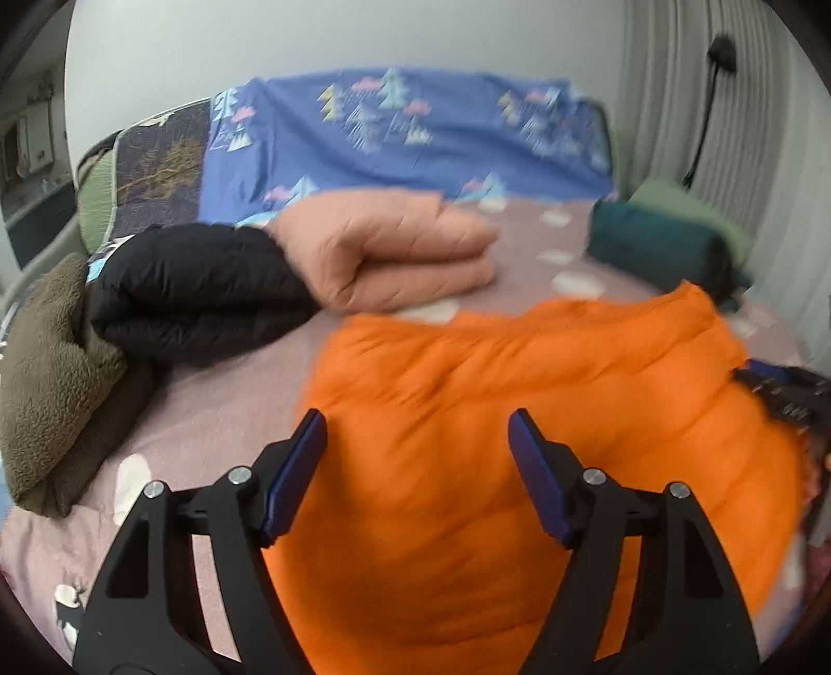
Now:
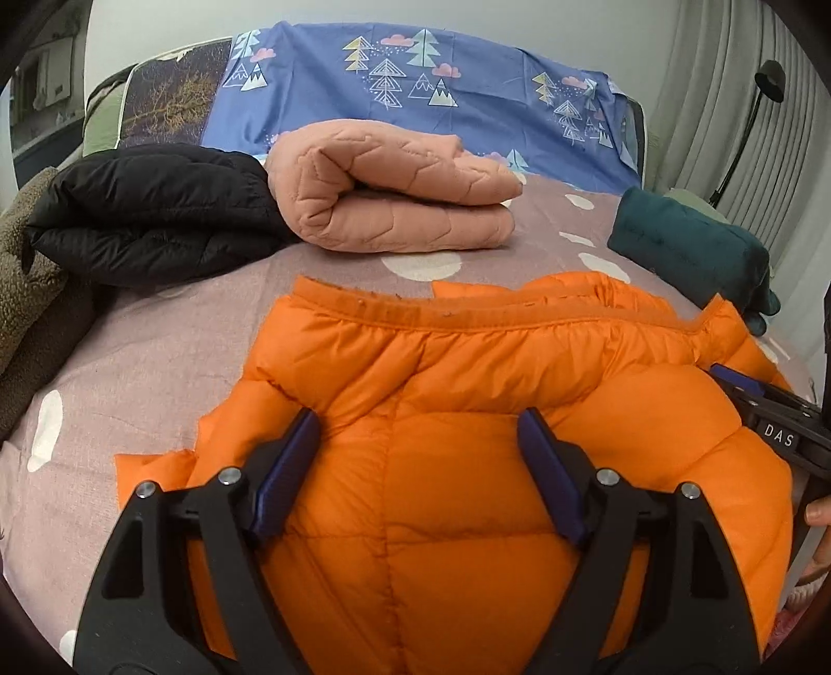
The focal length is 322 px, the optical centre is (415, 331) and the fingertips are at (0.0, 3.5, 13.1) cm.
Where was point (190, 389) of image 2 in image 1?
[271, 436]
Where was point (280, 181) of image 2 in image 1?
[307, 267]
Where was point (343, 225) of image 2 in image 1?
[363, 294]
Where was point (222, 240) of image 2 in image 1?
[265, 317]
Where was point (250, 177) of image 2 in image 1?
[274, 258]
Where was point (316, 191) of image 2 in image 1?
[339, 272]
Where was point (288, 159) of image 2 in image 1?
[311, 247]
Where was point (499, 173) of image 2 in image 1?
[477, 229]
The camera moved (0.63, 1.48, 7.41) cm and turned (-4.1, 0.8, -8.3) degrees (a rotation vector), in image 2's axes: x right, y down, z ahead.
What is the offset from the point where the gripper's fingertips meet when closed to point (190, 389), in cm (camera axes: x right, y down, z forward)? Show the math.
In image 1: (271, 436)
Lens distortion: too large to triangulate
Depth ≈ 14.7 cm
Right of the camera ≈ -12.7 cm
Down from the camera ≈ 3.3 cm
From the fingertips = (right, down, depth) − fingertips = (-12.7, 3.3, 14.7) − (0.0, 3.5, 13.1) = (-12.7, -0.2, 1.6) cm
Between the fingers? no
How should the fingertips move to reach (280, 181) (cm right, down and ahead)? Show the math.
In image 1: (307, 267)
Lens distortion: too large to triangulate
Depth ≈ 20.2 cm
Right of the camera ≈ -9.9 cm
Down from the camera ≈ -11.0 cm
From the fingertips = (right, down, depth) − fingertips = (-9.9, -11.0, 20.2) − (0.0, 3.5, 13.1) = (-9.9, -14.5, 7.1) cm
Between the fingers? no
